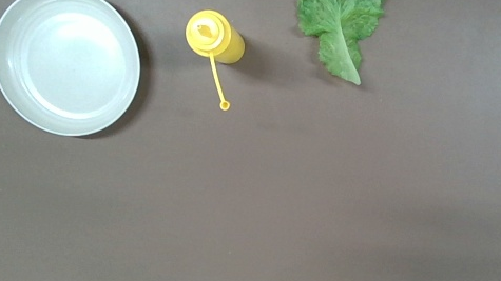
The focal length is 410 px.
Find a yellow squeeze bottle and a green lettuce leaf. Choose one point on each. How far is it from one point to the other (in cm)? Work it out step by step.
Yellow squeeze bottle: pixel (213, 38), depth ≈ 42.0 cm
Green lettuce leaf: pixel (340, 8), depth ≈ 54.3 cm
Offset across the image ≈ 16.2 cm
Depth offset = 54.3 - 42.0 = 12.3 cm
Straight-line distance = √(offset across the image² + depth offset²) = √(16.2² + 12.3²) = 20.3 cm
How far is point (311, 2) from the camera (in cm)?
55.5
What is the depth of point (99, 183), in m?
0.601
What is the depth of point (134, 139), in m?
0.590
